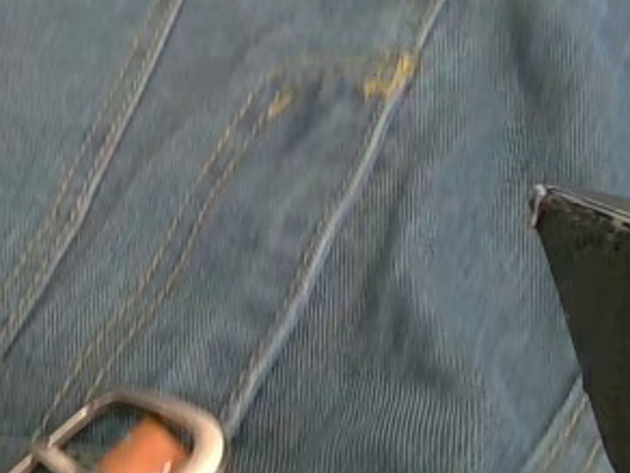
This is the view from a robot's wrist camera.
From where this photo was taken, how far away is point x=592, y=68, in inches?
Looks like 9.0 inches.
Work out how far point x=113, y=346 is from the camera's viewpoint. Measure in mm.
Roughly 192 millimetres from the viewpoint.
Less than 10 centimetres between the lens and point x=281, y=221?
nope
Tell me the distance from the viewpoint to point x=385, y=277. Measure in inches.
Maybe 7.8 inches.
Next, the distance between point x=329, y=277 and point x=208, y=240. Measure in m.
approx 0.032 metres
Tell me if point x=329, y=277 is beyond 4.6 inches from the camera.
yep
